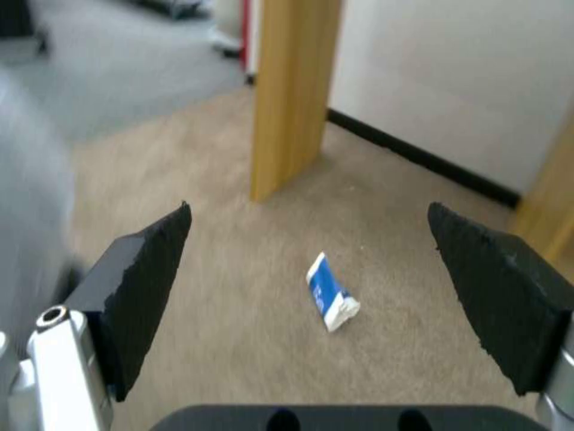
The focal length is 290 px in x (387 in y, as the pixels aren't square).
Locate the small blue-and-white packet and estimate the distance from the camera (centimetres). (330, 293), 57.3 cm
